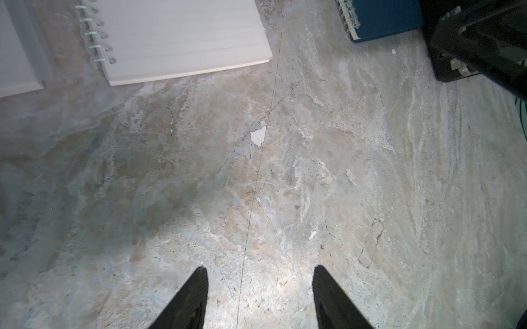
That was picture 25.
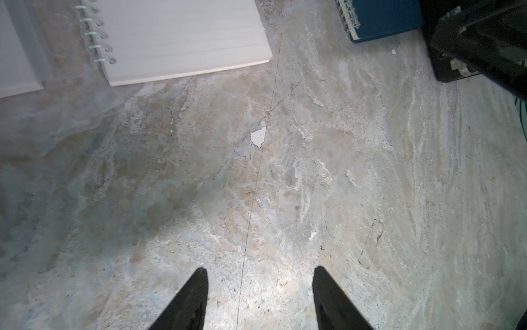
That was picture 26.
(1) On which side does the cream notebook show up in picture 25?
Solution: Left
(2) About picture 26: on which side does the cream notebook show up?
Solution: Left
